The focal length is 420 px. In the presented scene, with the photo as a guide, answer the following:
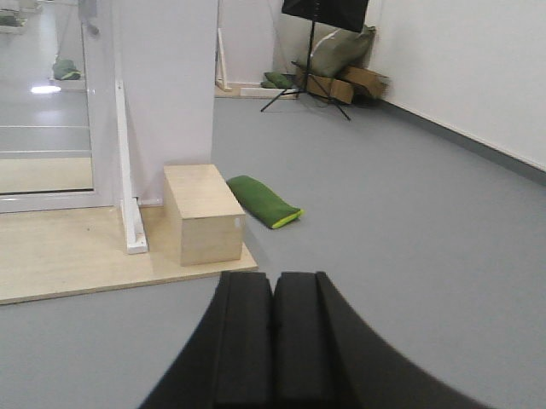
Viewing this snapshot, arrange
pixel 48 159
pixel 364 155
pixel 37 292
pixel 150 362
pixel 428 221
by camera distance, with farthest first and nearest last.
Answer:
pixel 364 155
pixel 428 221
pixel 48 159
pixel 37 292
pixel 150 362

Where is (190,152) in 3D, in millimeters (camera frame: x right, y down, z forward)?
(-363, -184, 1919)

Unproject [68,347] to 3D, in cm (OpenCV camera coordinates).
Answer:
(-56.9, 43.8, 120.4)

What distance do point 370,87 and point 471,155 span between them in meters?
1.17

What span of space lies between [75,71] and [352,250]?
1347 millimetres

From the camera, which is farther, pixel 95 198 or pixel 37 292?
pixel 95 198

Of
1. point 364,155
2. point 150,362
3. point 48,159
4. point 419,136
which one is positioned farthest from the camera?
point 419,136

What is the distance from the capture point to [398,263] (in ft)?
5.85

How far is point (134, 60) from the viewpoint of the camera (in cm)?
172.1

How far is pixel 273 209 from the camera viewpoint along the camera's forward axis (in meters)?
1.98

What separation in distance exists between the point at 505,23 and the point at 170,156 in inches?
99.06

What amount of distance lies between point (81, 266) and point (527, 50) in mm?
2949

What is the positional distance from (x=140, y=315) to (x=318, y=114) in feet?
9.10

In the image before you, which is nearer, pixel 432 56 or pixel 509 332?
pixel 509 332

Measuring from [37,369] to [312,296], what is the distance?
1.27 m

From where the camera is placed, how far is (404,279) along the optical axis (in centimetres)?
169.0

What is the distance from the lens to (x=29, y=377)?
3.623 ft

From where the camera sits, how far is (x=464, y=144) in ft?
10.82

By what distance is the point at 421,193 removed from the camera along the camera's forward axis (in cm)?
244.6

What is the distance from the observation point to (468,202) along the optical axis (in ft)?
7.90

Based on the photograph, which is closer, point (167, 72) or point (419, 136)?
point (167, 72)

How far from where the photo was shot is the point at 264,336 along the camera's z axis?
102 mm

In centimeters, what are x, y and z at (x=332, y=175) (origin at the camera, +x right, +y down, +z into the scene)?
(37.7, -10.6, 256.9)
